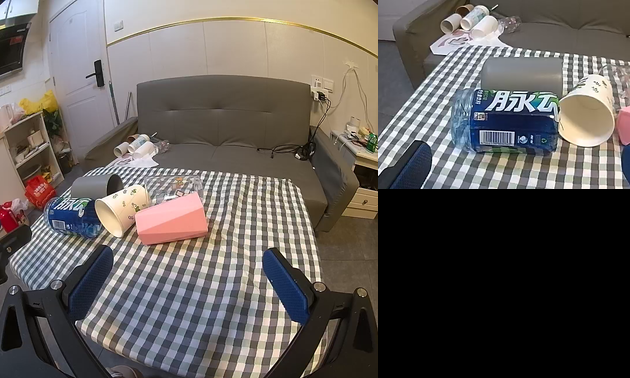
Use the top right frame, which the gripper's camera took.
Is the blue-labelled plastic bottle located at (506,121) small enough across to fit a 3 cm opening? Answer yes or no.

No.

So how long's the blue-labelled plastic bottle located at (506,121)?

11 cm.

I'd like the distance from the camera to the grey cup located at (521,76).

28 cm.

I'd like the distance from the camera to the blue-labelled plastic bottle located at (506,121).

22 cm.

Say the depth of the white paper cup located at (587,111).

26 cm.

